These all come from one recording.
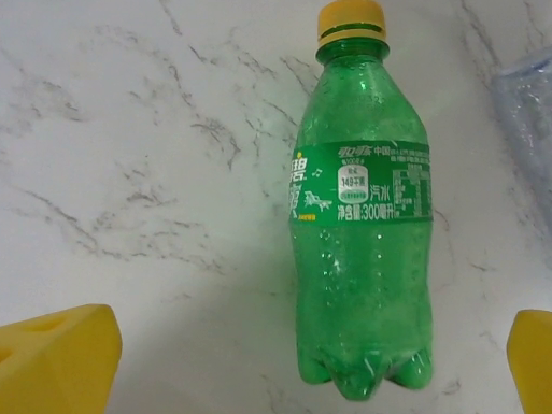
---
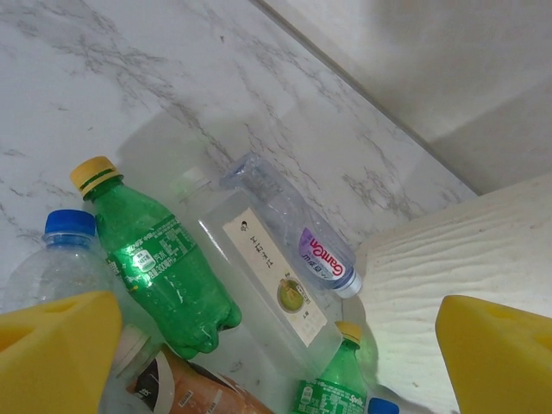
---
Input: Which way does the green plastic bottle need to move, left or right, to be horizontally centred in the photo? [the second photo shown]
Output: Right.
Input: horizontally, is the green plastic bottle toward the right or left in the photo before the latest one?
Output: Right.
